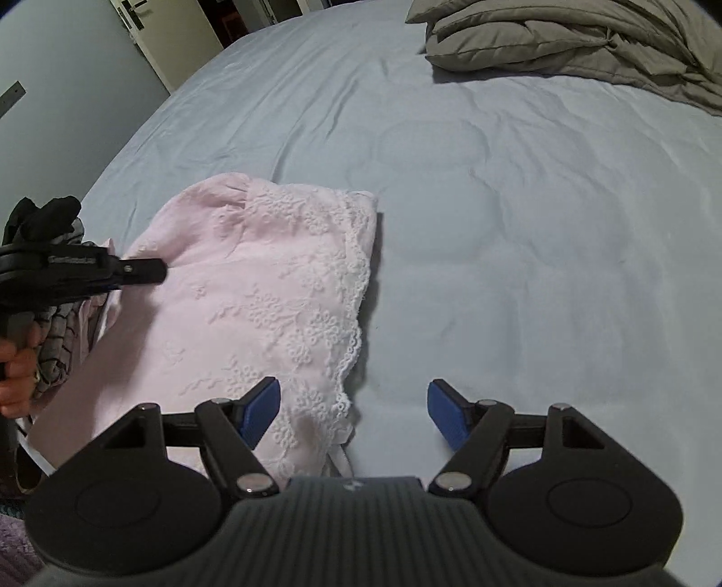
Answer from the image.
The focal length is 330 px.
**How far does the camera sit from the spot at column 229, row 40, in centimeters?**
I'd say 260.0 centimeters.

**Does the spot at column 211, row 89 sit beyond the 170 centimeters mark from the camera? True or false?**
false

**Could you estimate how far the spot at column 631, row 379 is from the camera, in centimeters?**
Roughly 18.3 centimeters.

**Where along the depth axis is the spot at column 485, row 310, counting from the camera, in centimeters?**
It's roughly 24.4 centimeters from the lens.

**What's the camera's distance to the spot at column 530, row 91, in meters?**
0.375 meters or so.

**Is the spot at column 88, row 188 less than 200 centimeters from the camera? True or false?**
true

